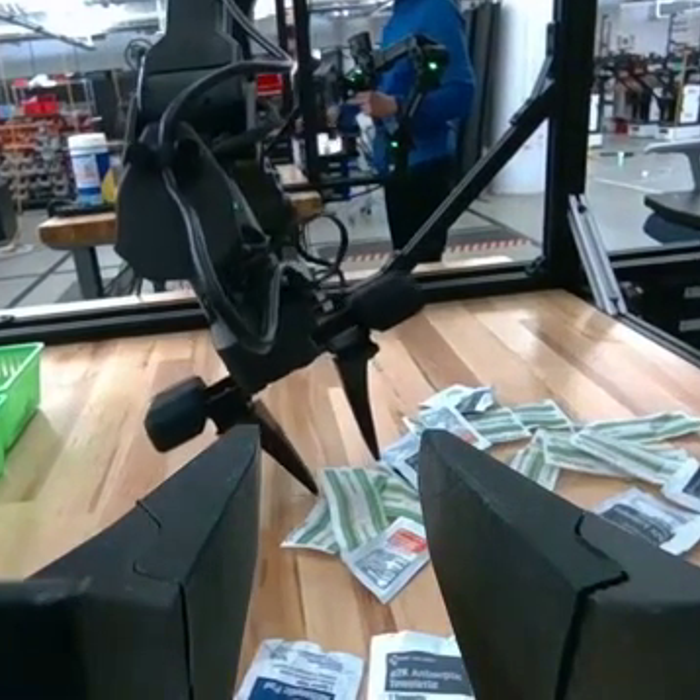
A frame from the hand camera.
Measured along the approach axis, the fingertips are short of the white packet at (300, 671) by 12.8 cm.
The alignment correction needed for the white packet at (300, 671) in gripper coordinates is 0.7 cm to the left and 18.2 cm down.
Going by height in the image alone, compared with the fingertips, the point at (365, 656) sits lower.
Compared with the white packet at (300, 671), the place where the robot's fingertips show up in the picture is higher.
